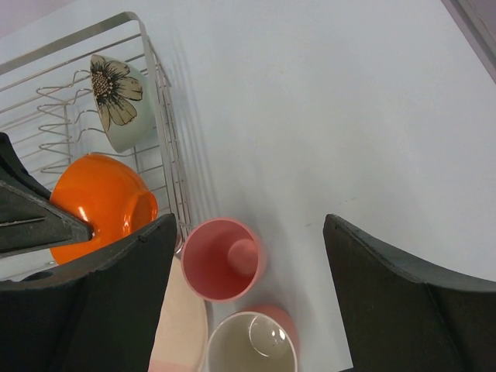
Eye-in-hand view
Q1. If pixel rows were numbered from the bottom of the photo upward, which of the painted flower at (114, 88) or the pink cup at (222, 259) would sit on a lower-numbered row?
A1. the pink cup

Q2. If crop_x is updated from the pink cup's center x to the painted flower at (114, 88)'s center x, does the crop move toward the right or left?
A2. left

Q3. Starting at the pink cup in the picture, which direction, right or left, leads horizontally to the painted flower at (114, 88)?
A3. left

